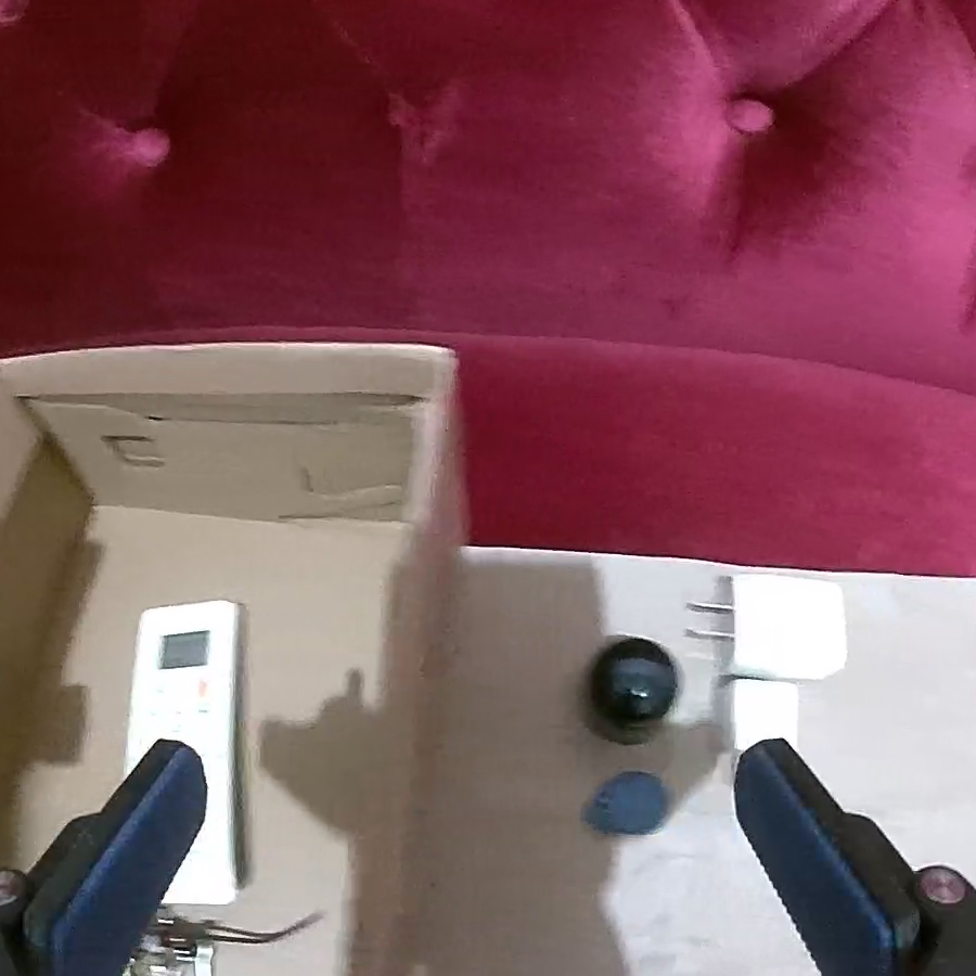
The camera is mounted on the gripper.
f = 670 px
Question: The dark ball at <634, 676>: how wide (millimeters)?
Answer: 37 millimeters or so.

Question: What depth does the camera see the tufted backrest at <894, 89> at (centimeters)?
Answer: Around 24.4 centimeters.

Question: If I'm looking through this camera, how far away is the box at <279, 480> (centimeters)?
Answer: 29.7 centimeters or so.

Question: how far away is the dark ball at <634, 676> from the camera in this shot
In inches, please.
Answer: Roughly 9.5 inches.

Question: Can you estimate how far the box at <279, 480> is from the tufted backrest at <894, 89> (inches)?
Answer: They're about 15.3 inches apart.

